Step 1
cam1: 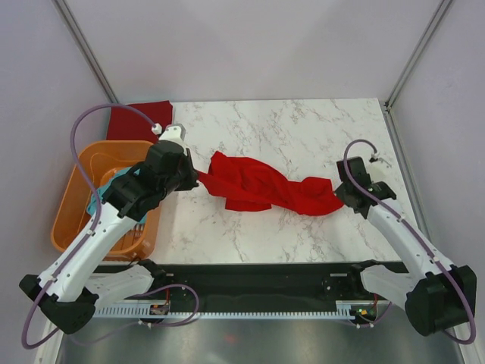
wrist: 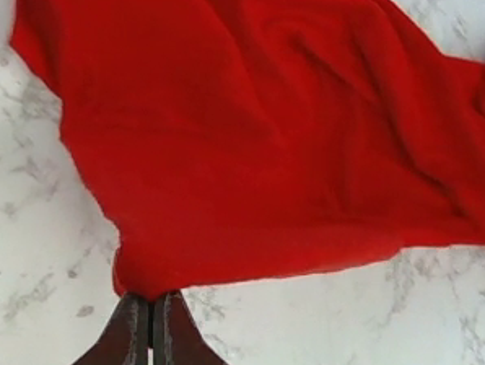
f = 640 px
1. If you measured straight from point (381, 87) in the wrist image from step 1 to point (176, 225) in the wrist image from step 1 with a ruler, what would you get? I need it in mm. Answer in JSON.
{"estimate_mm": 175}
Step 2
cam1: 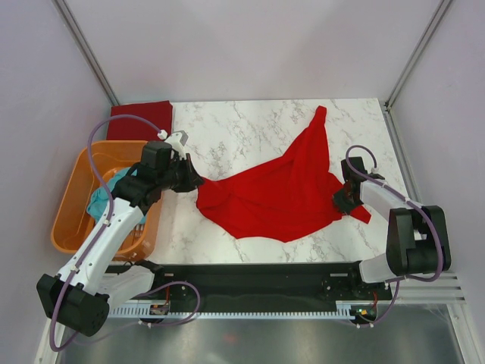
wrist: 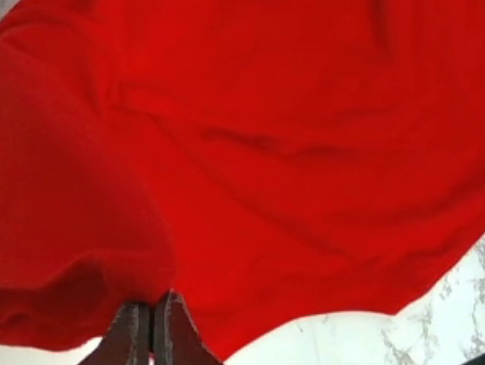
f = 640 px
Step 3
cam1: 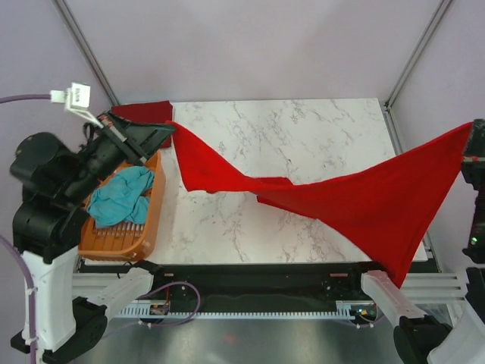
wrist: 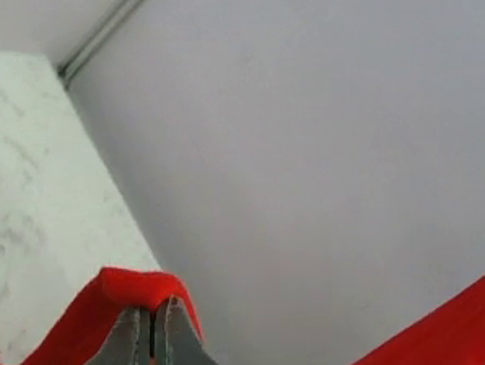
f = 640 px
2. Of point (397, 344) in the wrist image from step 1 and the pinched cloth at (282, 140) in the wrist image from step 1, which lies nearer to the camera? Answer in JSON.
{"estimate": "pinched cloth at (282, 140) in the wrist image from step 1"}
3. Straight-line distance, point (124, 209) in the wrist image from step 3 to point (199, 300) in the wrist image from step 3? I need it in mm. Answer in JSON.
{"estimate_mm": 197}
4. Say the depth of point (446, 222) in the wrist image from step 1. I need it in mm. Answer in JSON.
{"estimate_mm": 469}
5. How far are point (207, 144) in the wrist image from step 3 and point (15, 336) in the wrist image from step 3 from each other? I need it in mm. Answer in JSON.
{"estimate_mm": 447}
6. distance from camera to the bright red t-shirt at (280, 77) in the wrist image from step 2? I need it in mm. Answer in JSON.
{"estimate_mm": 392}
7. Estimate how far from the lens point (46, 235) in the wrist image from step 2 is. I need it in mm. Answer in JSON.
{"estimate_mm": 181}
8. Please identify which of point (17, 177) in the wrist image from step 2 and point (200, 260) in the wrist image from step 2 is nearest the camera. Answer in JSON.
{"estimate": "point (17, 177) in the wrist image from step 2"}
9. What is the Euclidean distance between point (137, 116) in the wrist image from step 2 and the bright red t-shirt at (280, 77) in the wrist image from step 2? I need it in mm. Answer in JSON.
{"estimate_mm": 97}
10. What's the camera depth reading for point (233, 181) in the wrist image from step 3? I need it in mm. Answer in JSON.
{"estimate_mm": 1018}
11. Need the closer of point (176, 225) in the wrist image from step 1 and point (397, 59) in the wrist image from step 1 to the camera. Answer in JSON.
{"estimate": "point (176, 225) in the wrist image from step 1"}
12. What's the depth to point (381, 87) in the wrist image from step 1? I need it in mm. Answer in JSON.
{"estimate_mm": 444}
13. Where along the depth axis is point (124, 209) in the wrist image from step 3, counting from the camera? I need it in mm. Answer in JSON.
{"estimate_mm": 1029}
